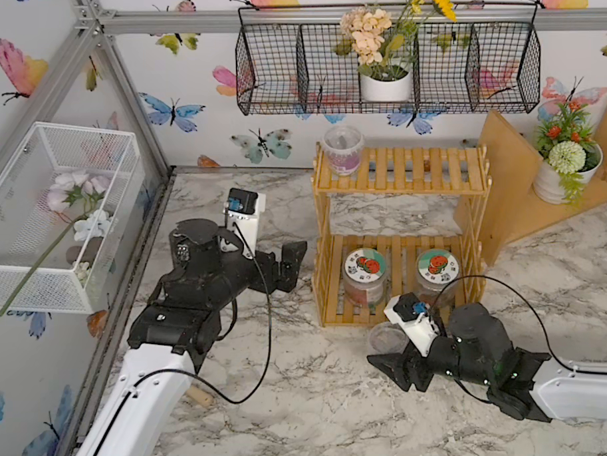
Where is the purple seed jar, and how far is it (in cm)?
(343, 143), 80.7 cm
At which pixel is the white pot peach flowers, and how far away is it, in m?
(381, 44), 0.842 m
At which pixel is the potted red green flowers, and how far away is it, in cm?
(566, 142), 95.9 cm
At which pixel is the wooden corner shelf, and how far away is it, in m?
(505, 206), 0.955 m
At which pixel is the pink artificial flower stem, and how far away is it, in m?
(76, 194), 0.759 m
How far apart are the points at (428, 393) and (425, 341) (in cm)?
19.4
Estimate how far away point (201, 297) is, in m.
0.587
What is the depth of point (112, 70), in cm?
101.9
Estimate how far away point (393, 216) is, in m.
1.146
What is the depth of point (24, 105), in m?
0.777
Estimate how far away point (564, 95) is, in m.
1.104
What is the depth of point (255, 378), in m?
0.899
